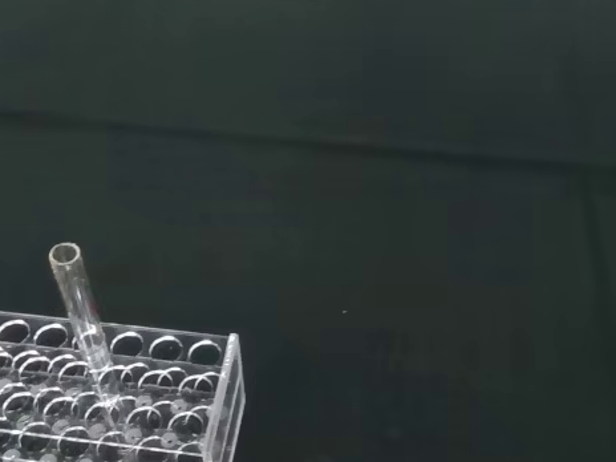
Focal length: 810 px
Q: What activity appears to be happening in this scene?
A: A test tube seems to be being placed in or taken out of a clear rack.
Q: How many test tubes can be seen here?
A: There is one test tube.
Q: Given the tube seen at (80, 312) and pixel (456, 287), return the one closer to the camera.
A: Closer: the tube seen at (80, 312)
Q: is the rack seen at (40, 405) closer than 24 centimeters to the camera
Answer yes or no.
A: no
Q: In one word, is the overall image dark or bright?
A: Dark
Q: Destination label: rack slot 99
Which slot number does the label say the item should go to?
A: Slot 99
